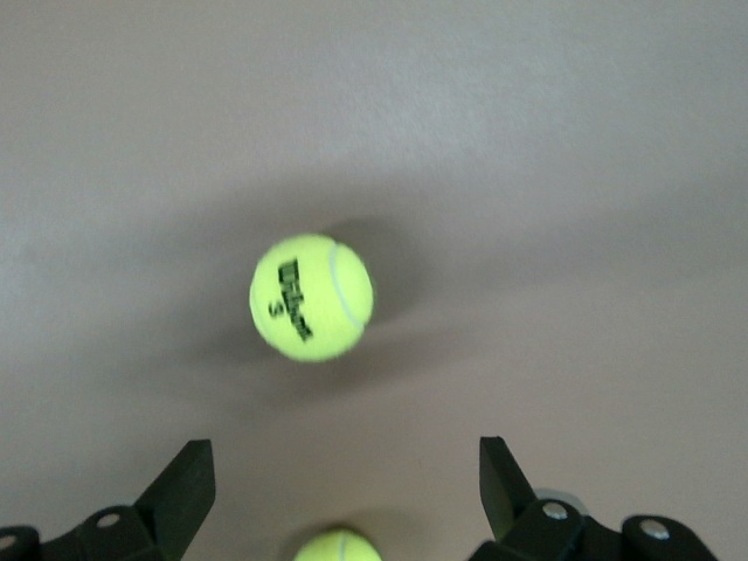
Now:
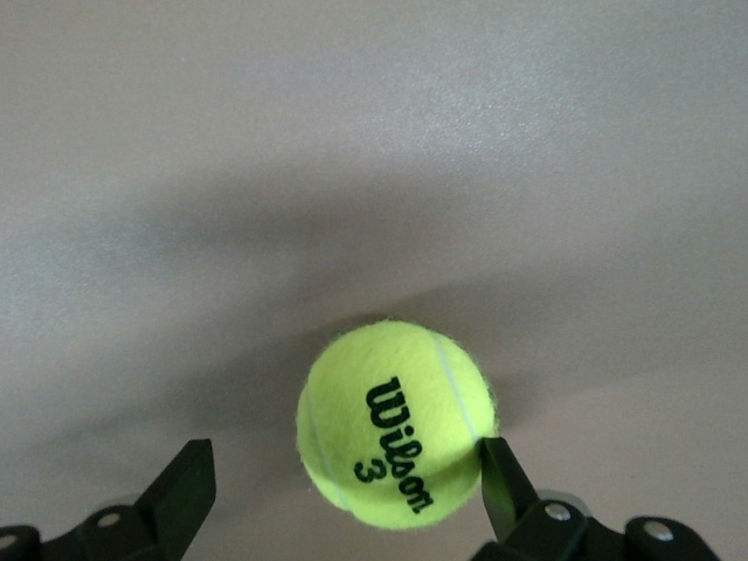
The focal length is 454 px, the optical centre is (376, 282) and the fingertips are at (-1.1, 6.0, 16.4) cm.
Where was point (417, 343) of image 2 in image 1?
[317, 243]
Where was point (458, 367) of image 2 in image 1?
[342, 260]
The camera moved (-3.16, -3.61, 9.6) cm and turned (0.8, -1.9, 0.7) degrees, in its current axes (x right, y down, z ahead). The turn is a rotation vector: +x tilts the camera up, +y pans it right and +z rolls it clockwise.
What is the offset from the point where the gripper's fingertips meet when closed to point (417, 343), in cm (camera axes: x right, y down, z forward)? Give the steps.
Match in image 1: (317, 243)
Lens distortion: small
With the camera's turn undone = (317, 243) rotated by (-0.8, 1.9, -0.7) degrees = (332, 250)
Disparity in y = 250 - 343 = -93 px
Pixels from centre = 250 - 282 = -32 px
Depth = (focal length * move down - pixels from centre * move ahead) / disparity = (454 * (-3.61) - (-32) * 9.6) / (-93) = (-1638.94 - (-307.2)) / (-93) = -1331.74 / (-93) = 14.3 cm
Right of the camera = (x - centre x) * depth / focal length = (417 - 376) * 14.3 / 454 = 1.3 cm
Down from the camera = (y - centre y) * depth / focal length = (343 - 282) * 14.3 / 454 = 1.9 cm
From the fingertips = (right, down, depth) - fingertips = (1.3, 1.9, 14.3) - (-1.1, 6.0, 16.4) = (2.4, -4.1, -2.1) cm
Between the fingers? no
